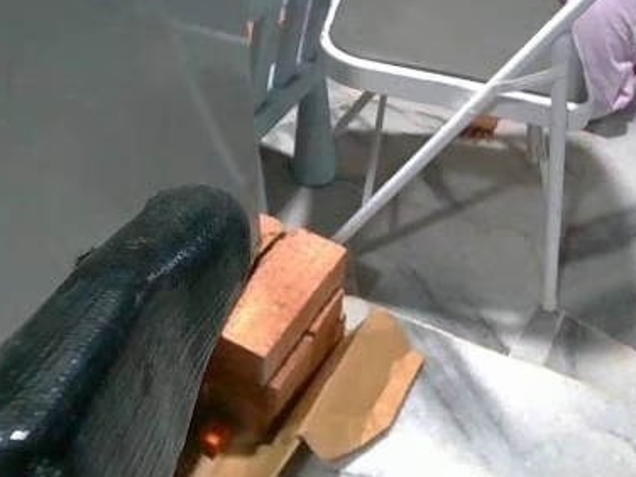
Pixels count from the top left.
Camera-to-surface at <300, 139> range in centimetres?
121 centimeters
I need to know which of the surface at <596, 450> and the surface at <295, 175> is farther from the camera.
the surface at <295, 175>
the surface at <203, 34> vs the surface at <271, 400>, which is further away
the surface at <271, 400>
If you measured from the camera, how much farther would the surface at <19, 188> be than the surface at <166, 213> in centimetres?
35 centimeters
